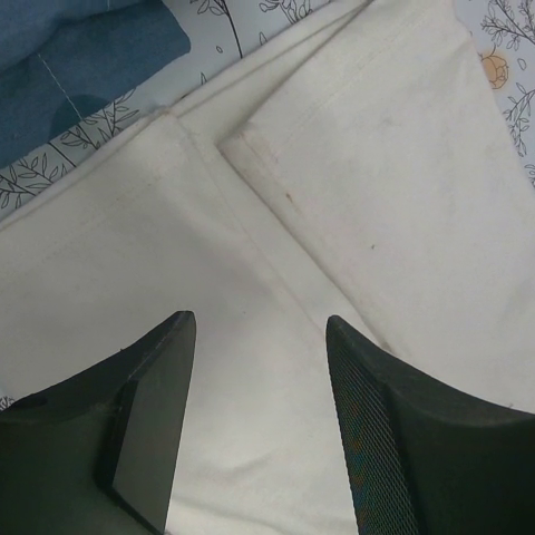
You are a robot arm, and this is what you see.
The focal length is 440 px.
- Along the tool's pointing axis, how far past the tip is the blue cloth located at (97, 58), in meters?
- 0.069 meters.
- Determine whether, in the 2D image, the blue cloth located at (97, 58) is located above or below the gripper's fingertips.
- Above.
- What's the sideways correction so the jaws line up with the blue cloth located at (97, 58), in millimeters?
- Left 55 millimeters.
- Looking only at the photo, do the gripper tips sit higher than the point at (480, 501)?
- Yes.
